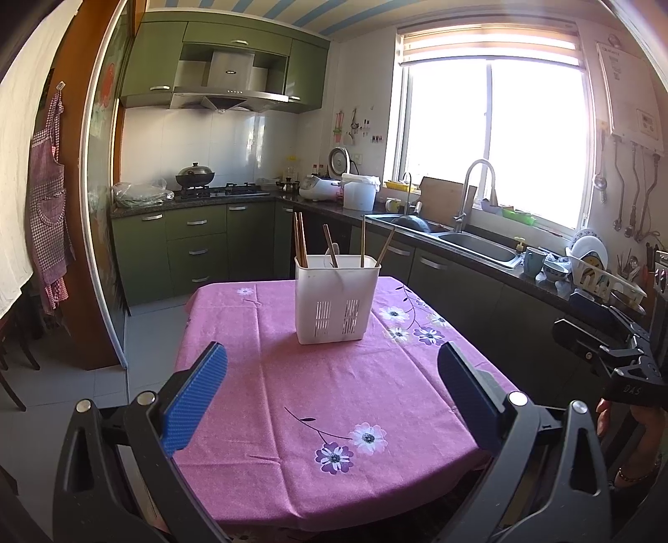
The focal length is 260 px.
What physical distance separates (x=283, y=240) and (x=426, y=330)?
5.164 feet

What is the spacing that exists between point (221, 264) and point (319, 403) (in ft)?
5.788

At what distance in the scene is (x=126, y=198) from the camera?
129.1 centimetres

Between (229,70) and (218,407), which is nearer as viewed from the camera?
(218,407)

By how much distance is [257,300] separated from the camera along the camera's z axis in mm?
605

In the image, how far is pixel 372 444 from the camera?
0.933 ft

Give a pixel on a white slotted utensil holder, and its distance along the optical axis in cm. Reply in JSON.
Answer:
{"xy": [336, 299], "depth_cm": 44.4}

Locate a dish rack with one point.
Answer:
[597,272]

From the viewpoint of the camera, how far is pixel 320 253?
160.8 centimetres

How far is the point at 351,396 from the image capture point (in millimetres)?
365

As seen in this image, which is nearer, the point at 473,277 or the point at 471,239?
the point at 473,277

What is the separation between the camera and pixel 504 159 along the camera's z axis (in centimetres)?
116.8

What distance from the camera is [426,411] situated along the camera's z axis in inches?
13.34

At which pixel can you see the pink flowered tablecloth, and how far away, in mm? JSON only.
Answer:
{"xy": [334, 401], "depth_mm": 354}

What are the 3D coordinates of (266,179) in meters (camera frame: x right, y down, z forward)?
(-0.645, -0.921, 2.349)

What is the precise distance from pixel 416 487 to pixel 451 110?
6.313 ft

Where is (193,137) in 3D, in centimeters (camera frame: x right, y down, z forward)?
(-121.1, -119.1, 177.3)

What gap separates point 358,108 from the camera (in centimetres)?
180.3

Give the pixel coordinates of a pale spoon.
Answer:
[337, 247]

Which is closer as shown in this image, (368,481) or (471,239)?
(368,481)

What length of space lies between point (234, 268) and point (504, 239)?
75.12 inches
